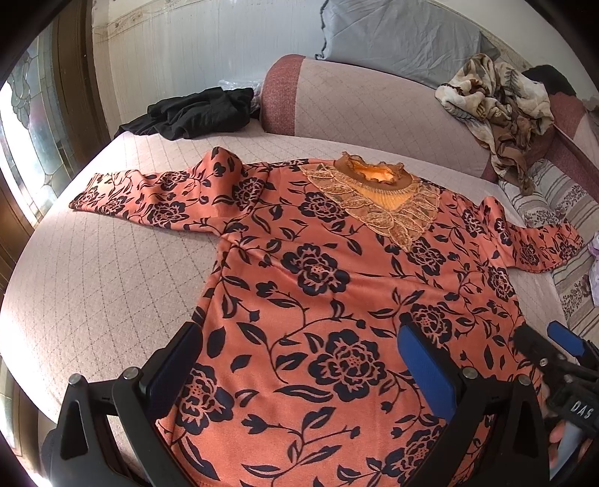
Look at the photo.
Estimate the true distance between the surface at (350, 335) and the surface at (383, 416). About 3.6 inches, straight-line.
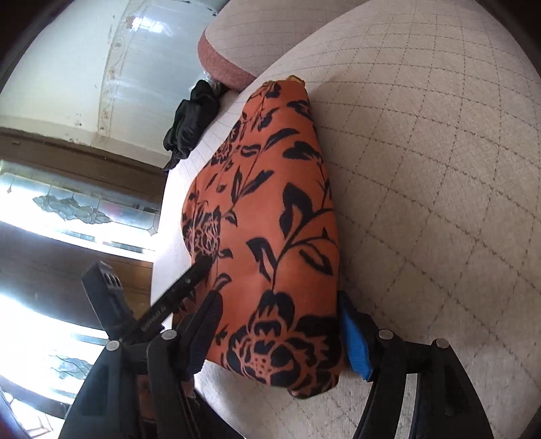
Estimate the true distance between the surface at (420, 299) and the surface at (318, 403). About 4.0 inches, straight-line.
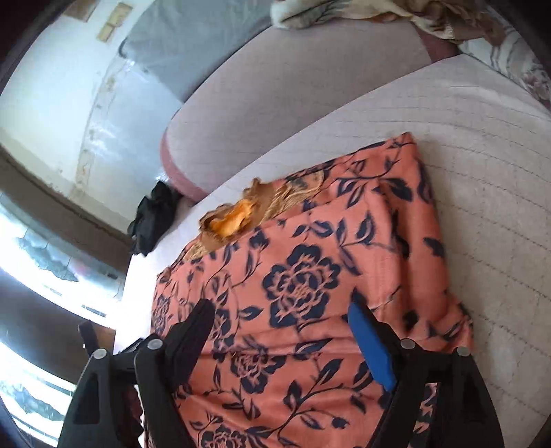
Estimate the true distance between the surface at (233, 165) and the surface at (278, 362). About 16.8 inches, straight-line.
